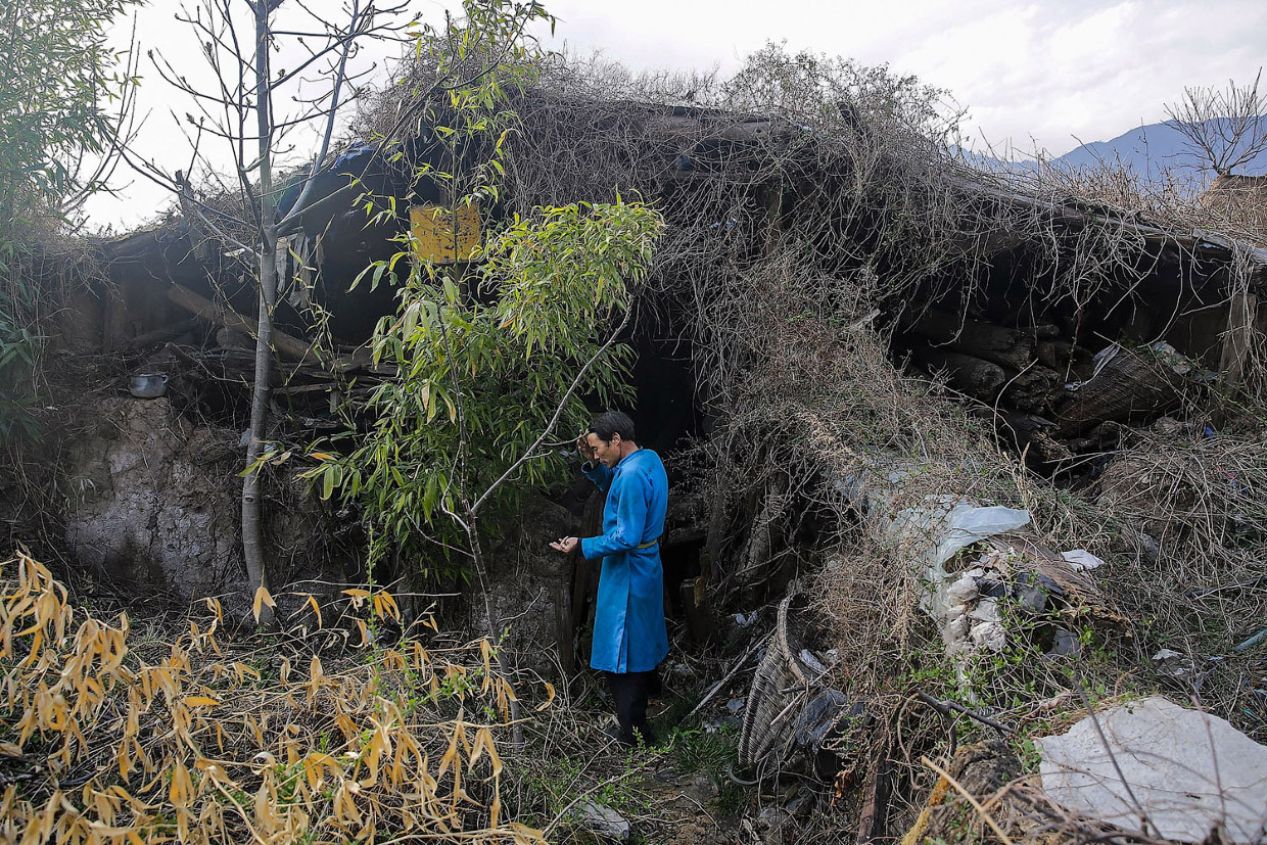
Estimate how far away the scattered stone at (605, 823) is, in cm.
278.9
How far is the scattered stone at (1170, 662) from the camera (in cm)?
223.2
